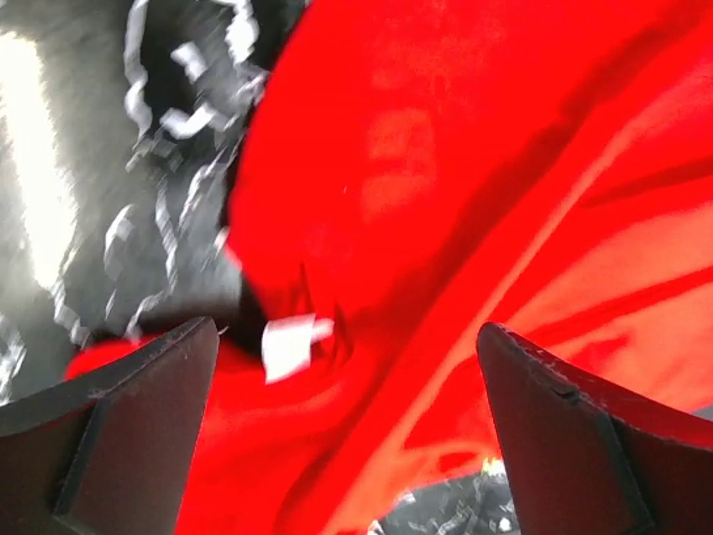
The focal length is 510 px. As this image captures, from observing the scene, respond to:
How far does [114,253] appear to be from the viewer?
194mm

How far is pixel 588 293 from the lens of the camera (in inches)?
11.21

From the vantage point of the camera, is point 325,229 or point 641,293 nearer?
point 325,229

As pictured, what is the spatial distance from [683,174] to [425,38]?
6.46 inches

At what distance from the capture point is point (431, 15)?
18.8 cm

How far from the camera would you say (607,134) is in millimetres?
204

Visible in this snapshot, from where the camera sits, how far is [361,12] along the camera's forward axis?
180 mm

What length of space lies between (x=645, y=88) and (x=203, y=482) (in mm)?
258

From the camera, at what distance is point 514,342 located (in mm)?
126

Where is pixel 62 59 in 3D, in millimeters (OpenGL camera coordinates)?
(-93, 66, -160)

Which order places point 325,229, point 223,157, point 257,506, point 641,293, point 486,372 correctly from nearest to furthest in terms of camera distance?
point 486,372, point 223,157, point 325,229, point 257,506, point 641,293

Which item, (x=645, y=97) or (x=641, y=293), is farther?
(x=641, y=293)

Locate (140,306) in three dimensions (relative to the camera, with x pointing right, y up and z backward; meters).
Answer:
(-0.089, -0.016, -0.208)

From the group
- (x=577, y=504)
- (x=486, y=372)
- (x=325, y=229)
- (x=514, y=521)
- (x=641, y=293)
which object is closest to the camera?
(x=577, y=504)

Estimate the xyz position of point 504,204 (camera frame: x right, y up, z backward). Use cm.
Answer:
(6.6, 2.8, -22.9)

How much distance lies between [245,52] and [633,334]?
0.894ft

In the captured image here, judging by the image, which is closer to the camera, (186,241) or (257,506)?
(186,241)

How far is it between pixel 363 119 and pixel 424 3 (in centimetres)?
4.7

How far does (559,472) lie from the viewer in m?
0.095

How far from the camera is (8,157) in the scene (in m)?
0.168

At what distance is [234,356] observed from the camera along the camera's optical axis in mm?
214

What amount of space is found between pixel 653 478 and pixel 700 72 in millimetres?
228
